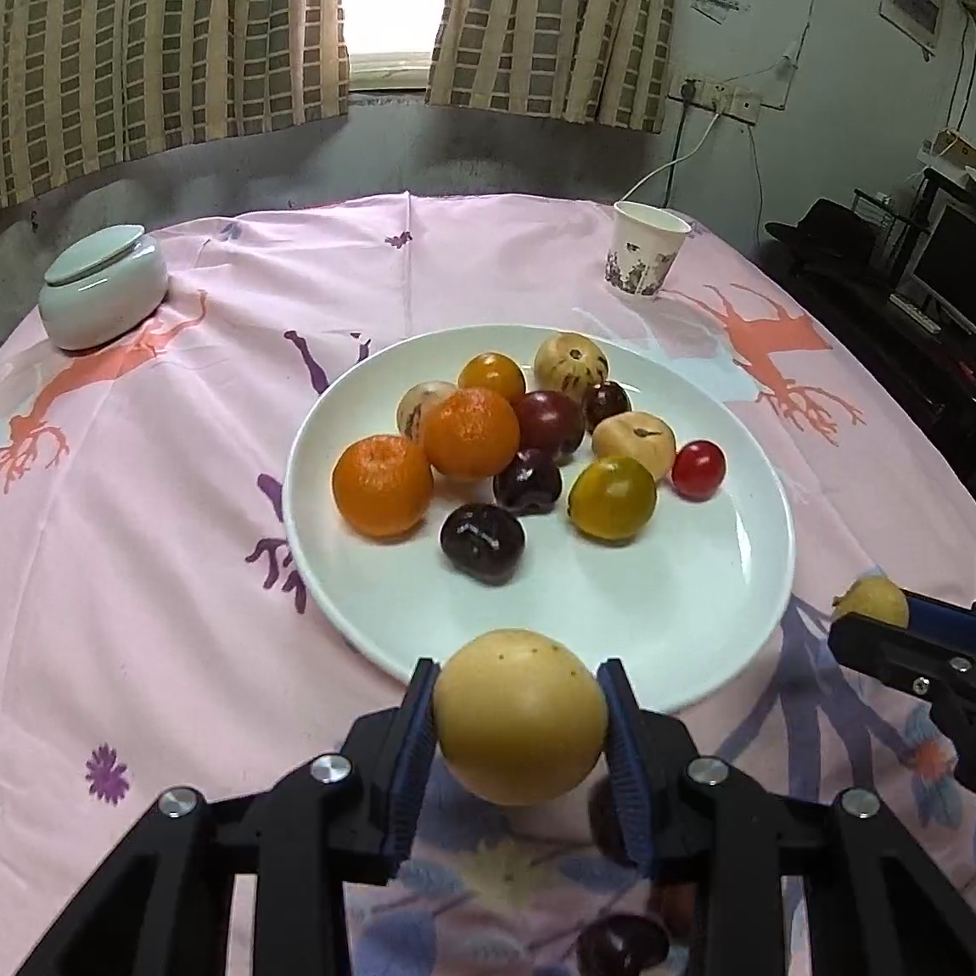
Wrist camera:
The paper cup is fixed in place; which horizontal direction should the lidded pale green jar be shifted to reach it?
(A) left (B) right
(B)
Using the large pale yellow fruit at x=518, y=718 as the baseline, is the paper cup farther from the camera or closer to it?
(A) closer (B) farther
(B)
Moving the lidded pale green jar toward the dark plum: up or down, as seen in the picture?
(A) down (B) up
(A)
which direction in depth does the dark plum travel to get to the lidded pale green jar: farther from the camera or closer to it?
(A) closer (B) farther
(B)
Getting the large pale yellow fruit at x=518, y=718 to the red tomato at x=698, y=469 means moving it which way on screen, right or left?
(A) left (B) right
(B)
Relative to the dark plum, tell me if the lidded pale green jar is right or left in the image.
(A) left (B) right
(A)
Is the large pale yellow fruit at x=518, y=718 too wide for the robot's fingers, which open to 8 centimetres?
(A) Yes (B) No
(B)
